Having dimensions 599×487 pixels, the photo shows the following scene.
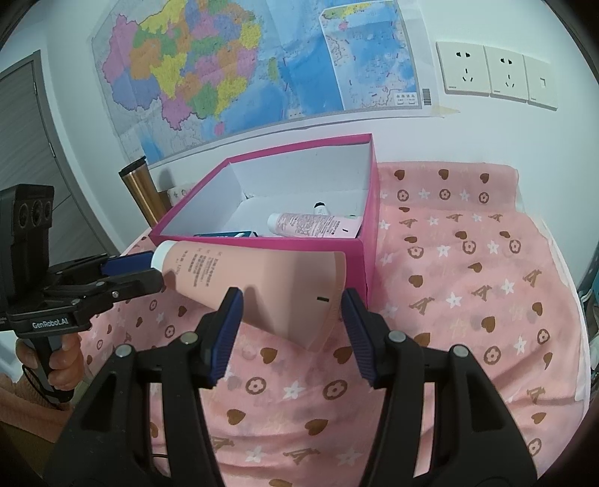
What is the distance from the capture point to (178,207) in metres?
0.338

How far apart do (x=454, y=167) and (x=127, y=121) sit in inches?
34.28

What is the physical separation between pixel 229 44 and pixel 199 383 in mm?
486

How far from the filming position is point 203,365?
65 millimetres

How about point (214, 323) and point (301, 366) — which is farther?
point (301, 366)

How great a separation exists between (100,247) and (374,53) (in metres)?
1.639

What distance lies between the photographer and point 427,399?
0.416ft

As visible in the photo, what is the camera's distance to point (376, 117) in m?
0.322

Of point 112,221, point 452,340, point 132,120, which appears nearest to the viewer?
point 452,340

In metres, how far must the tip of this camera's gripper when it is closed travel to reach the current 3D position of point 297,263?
0.020

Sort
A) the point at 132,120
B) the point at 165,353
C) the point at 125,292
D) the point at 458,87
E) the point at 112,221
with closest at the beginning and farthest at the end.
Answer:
1. the point at 165,353
2. the point at 125,292
3. the point at 458,87
4. the point at 132,120
5. the point at 112,221

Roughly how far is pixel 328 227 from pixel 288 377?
0.179 metres

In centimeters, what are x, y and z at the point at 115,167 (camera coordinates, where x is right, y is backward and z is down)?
(-74.3, -73.3, -28.7)

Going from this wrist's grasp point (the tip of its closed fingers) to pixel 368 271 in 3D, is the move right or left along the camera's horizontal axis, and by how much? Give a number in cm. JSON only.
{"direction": "right", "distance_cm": 6.8}

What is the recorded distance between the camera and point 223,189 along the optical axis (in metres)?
0.433

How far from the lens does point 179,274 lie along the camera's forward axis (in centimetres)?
16.1

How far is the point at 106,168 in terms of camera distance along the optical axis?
0.776m

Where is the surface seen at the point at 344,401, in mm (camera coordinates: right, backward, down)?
(46, -154, 141)

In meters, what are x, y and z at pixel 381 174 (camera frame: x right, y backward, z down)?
(0.154, -0.359, -0.102)

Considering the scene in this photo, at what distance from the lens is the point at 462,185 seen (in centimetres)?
29.8

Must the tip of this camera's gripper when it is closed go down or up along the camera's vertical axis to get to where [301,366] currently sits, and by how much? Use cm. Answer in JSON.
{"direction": "down", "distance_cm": 8.9}

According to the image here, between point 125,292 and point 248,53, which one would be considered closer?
point 125,292

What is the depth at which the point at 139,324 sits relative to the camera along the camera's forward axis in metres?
0.288

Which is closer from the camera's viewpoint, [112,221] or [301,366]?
[301,366]

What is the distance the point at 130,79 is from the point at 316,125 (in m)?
0.572

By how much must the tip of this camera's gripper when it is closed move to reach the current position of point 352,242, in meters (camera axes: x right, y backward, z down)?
(0.043, -0.034, -0.031)

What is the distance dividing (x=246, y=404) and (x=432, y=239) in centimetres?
29.4
